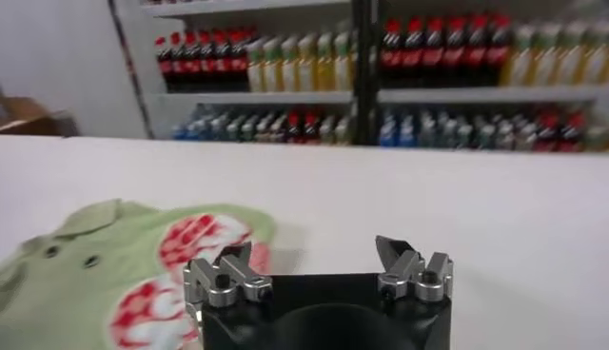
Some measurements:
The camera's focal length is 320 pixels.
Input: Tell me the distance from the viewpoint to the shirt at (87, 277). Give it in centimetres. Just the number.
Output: 32.0
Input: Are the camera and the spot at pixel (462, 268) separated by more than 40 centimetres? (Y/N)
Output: N
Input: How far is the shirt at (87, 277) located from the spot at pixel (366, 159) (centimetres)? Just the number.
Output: 41.2
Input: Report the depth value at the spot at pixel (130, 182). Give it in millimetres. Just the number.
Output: 521
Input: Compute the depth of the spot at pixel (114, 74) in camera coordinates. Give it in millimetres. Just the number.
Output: 2160
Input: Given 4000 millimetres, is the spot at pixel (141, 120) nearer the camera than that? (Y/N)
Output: Y
